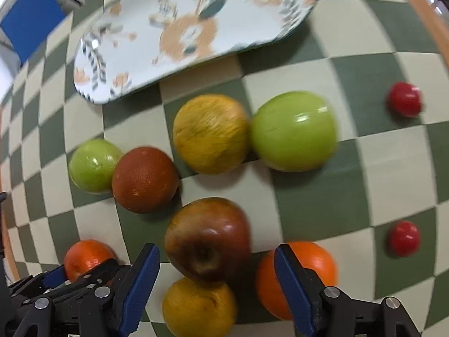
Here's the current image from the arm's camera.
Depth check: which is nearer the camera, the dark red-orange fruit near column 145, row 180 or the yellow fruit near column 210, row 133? The yellow fruit is nearer.
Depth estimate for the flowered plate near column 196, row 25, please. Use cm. Close to 18 centimeters.
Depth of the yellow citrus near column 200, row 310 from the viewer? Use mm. Its depth is about 143 millimeters.
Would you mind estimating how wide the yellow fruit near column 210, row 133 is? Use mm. roughly 51 millimeters
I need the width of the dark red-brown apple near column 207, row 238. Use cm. Somewhere near 6 centimeters.
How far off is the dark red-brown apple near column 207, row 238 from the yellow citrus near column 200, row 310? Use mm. 57 millimeters or so.
